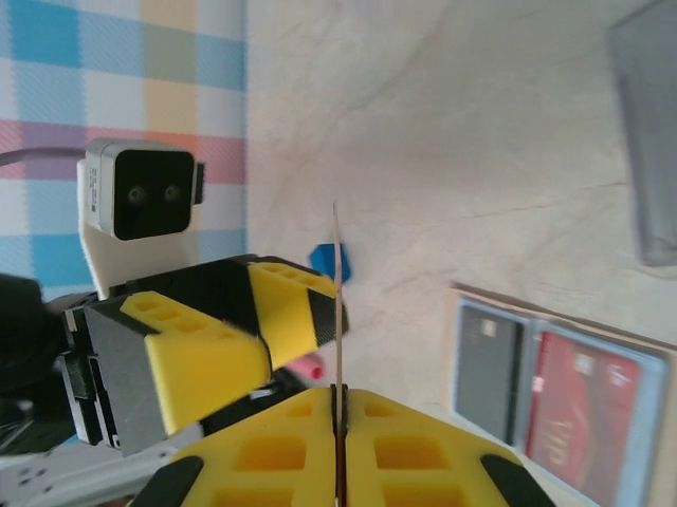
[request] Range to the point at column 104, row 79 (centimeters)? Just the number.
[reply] 67.1
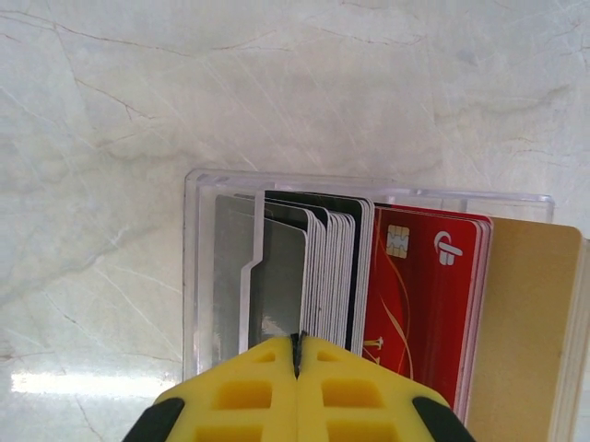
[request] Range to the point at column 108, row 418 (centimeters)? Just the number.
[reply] 14.5
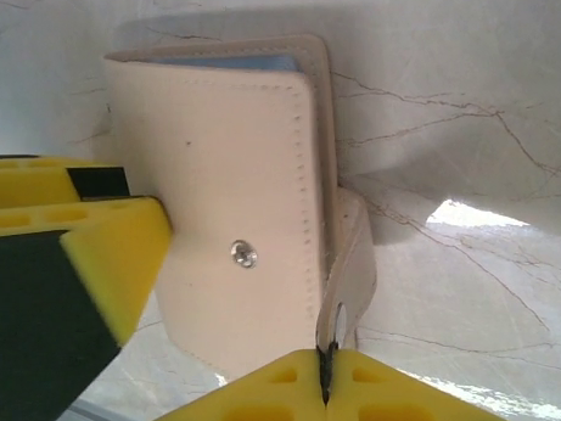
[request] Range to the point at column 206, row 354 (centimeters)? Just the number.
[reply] 17.1
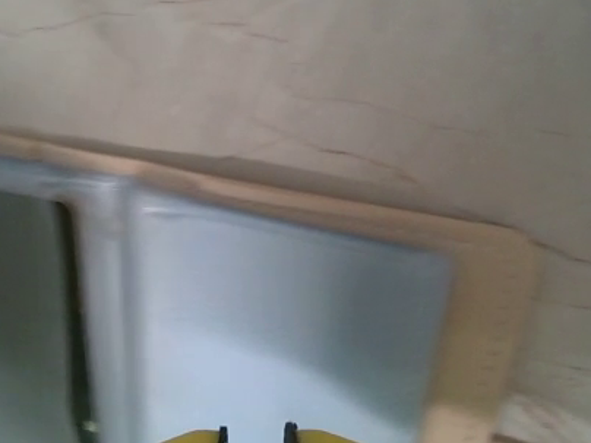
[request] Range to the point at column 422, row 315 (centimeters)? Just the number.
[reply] 10.2
